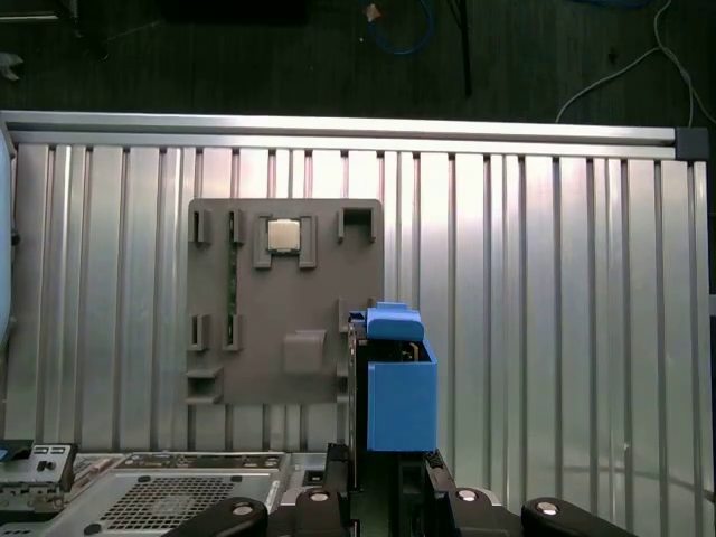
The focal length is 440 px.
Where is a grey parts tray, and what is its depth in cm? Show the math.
Position in the image: (280, 269)
Edges: (285, 200), (285, 402)
Apparent size = 402 - 200 = 202 px
True size: about 21.3 cm
Distance = focal length * true size / apparent size = 440 * 21.3 / 202 = 46.4 cm
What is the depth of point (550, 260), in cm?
49.0
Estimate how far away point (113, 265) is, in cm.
46.9
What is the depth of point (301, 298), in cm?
46.8
